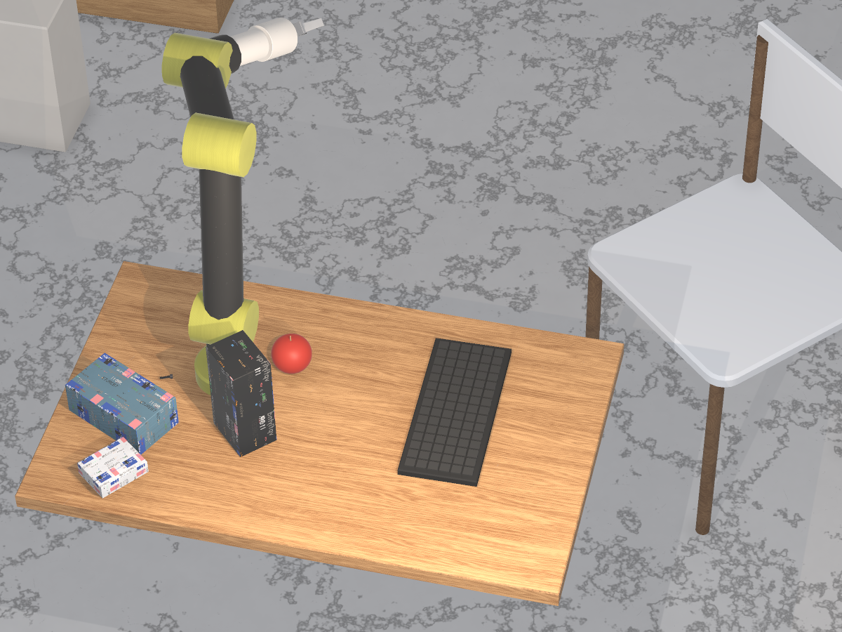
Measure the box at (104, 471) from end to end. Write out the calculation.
Real size ~ 9.5 cm
Endpoints: (87, 482), (137, 452)
Apparent size = sqrt((137 - 87)**2 + (482 - 452)**2) = 58 px
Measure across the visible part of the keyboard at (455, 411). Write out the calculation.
Real size ~ 13.0 cm
Endpoints: (417, 402), (493, 421)
Apparent size = sqrt((493 - 417)**2 + (421 - 402)**2) = 78 px
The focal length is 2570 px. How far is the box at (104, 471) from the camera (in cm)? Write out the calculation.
Distance from the camera = focal length * real size / apparent size = 2570 * 9.5 / 58 = 420.9 cm
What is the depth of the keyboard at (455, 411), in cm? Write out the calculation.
Distance from the camera = focal length * real size / apparent size = 2570 * 13.0 / 78 = 428.3 cm
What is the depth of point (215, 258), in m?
4.08
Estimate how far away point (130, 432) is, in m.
4.14
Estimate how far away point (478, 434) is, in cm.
416.6
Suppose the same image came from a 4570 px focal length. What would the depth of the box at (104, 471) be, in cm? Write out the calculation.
Distance from the camera = focal length * real size / apparent size = 4570 * 9.5 / 58 = 748.5 cm
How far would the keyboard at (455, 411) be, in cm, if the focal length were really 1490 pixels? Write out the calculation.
Distance from the camera = focal length * real size / apparent size = 1490 * 13.0 / 78 = 248.3 cm
